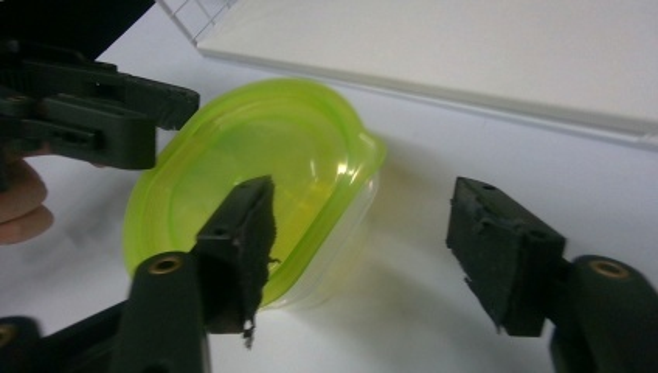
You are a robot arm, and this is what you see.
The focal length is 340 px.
From the tub located at 256,165, how far is the spot at pixel 20,123? Answer in a sentence.
Answer: Between the tub located at 256,165 and the spot at pixel 20,123, the distance is 0.088 meters.
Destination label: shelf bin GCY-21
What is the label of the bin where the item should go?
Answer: GCY-21
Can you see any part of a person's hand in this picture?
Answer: Yes, some fingers are visible at the left edge.
How far back from the lens is the spot at pixel 47,84? Answer in a sentence.
Answer: The depth of the spot at pixel 47,84 is 0.174 meters.
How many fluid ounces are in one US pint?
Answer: 16 fluid ounces
I'd like the distance from the camera to the tub located at 256,165. Answer in a sentence.
Answer: The depth at the tub located at 256,165 is 0.144 meters.
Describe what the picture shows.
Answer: A clear plastic container with a lime green lid sits tilted on a white surface, with black gripper parts around it and a few fingers at the left edge.
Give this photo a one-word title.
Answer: Container
what depth is the spot at pixel 159,171 at
Answer in a sentence.
Answer: The z-distance from the camera to the spot at pixel 159,171 is 0.153 meters.
